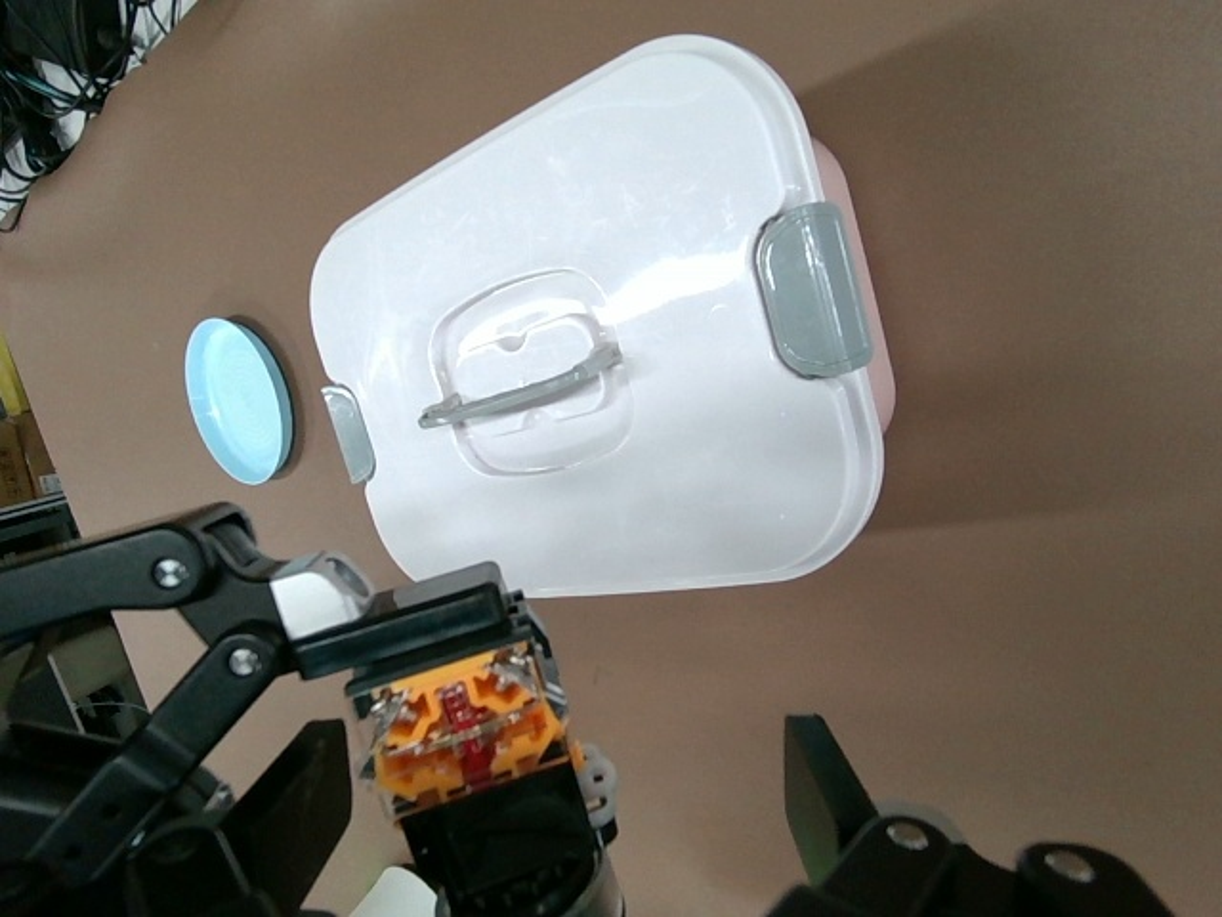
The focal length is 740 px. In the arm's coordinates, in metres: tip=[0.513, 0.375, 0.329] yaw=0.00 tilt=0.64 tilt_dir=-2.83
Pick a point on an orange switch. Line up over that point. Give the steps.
Orange switch: pixel (463, 723)
Where the gripper would land: (567, 730)
Error right in the image ≈ 0.000 m
Error up in the image ≈ 0.020 m
Image right, in the arm's axes = (cos(yaw), sin(yaw)) = (cos(0.00), sin(0.00)) = (1.000, 0.000)
Image up, in the arm's axes = (-sin(yaw), cos(yaw)) = (0.000, 1.000)
Move = error right × image right + error up × image up = 0.000 × (1.000, 0.000) + 0.020 × (0.000, 1.000) = (0.000, 0.020) m
New position = tip + move = (0.513, 0.375) + (0.000, 0.020) = (0.513, 0.395) m
Distance to move = √(0.000² + 0.020²) = 0.02000 m
Lined up to begin with (within 0.02 m)? 0.02000 ≥ 0.02, so no
